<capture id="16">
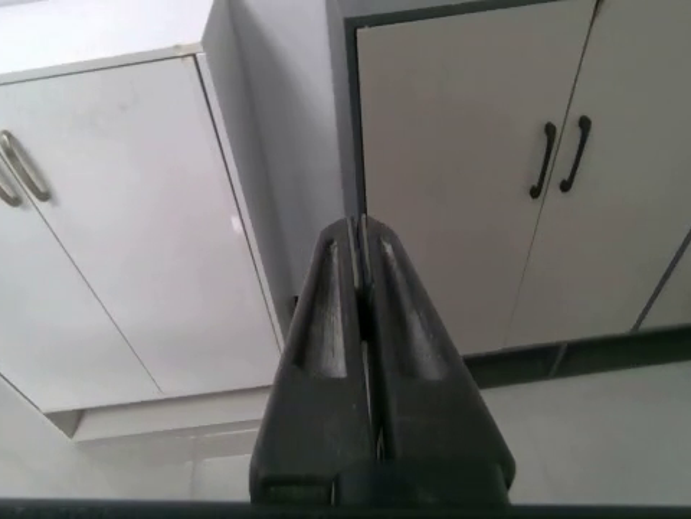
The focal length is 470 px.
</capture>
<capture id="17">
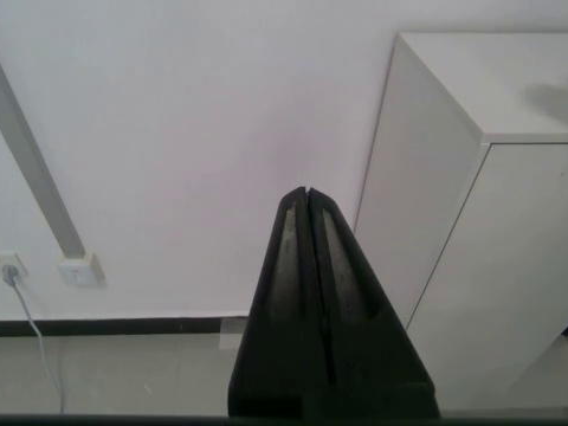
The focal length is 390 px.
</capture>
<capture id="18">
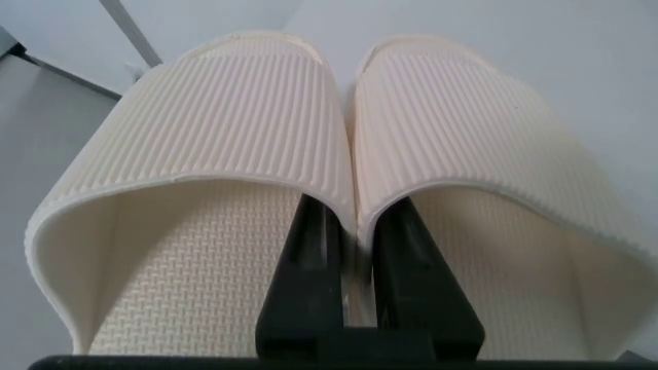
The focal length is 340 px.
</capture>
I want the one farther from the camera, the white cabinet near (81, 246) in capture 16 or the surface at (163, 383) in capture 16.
The surface at (163, 383) in capture 16
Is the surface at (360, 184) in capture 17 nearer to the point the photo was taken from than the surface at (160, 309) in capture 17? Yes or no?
Yes
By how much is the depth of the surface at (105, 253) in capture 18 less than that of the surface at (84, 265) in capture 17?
0.72 m
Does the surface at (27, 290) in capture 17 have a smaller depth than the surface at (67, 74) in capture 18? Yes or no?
Yes
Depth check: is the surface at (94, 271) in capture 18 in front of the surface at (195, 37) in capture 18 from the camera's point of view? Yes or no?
Yes
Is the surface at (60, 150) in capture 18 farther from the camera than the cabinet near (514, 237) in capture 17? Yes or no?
Yes
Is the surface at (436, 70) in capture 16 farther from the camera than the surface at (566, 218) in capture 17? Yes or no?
Yes
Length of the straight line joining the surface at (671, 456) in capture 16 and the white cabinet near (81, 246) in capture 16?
1.27 m
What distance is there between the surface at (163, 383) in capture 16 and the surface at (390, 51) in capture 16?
0.89 m
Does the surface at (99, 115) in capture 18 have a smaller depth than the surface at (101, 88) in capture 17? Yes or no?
No
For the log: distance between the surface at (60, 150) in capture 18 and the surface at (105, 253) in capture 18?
1.61 m
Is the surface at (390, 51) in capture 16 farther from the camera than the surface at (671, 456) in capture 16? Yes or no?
No
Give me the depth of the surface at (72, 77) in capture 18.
1.47 m
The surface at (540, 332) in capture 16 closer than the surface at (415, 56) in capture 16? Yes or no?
No
